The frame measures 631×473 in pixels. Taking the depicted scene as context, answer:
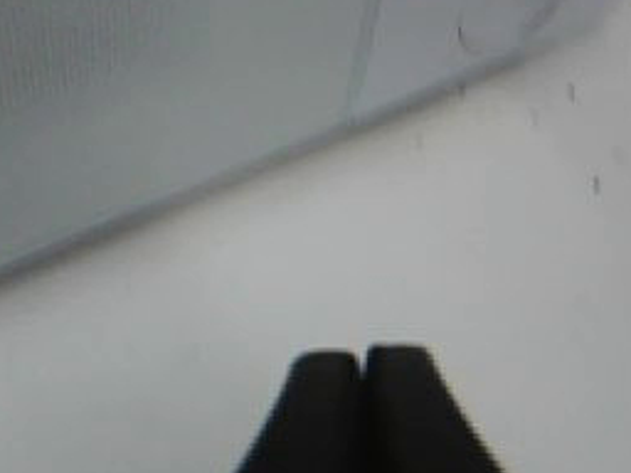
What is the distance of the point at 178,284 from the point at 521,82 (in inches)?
4.74

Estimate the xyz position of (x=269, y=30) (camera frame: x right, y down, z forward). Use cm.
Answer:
(-1.0, -4.4, 25.8)

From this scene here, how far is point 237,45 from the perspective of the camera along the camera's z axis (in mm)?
256

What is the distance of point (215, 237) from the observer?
0.309 metres

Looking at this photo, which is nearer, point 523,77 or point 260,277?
point 260,277

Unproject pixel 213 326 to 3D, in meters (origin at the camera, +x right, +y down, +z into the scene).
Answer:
(-0.024, 0.022, 0.294)

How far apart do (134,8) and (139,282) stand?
0.291 ft

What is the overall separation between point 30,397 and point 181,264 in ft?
0.161

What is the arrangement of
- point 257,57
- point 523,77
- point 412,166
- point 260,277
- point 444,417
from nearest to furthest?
point 444,417
point 257,57
point 260,277
point 412,166
point 523,77

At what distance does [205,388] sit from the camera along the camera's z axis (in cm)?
28.4

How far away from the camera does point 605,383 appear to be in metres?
0.294

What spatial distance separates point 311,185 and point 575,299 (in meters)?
0.075

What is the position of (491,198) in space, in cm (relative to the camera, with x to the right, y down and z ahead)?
(4.7, -1.0, 32.5)

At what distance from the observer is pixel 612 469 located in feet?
0.922

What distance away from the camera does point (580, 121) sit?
0.344 meters

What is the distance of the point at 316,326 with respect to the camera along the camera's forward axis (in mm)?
296

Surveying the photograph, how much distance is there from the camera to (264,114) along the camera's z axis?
28.1 centimetres

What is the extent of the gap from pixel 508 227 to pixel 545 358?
0.040 meters

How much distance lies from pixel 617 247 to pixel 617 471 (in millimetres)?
64

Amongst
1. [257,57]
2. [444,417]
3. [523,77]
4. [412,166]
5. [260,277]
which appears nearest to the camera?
[444,417]

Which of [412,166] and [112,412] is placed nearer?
[112,412]

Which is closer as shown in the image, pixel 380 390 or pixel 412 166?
pixel 380 390

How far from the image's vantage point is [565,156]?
0.336 m
